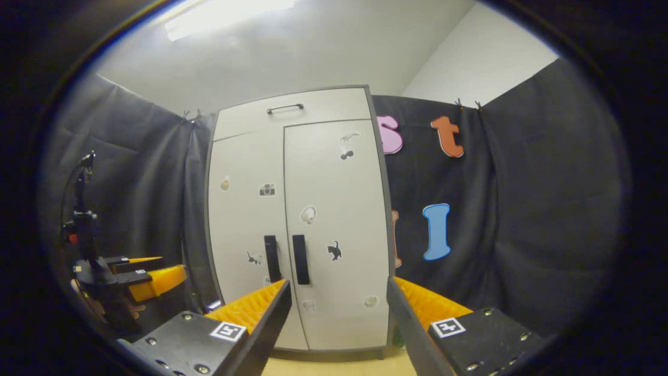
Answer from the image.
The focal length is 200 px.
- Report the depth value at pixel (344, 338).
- 0.403 m.
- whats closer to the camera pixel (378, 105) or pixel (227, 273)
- Pixel (227, 273).
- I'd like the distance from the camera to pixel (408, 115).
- 0.909 m.
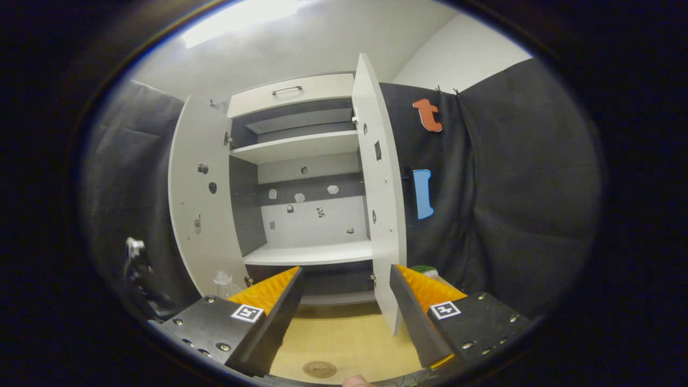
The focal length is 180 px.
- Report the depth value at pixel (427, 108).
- 0.882 m.
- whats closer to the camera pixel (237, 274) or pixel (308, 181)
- Pixel (237, 274).
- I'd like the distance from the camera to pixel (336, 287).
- 0.689 m.
